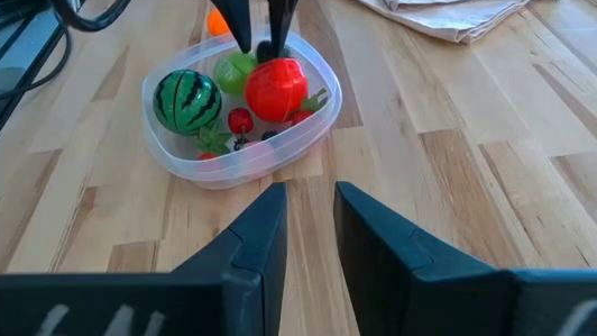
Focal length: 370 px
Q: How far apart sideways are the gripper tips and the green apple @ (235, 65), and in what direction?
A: 0.054m to the left.
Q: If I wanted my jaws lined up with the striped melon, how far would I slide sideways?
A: 0.089m to the left.
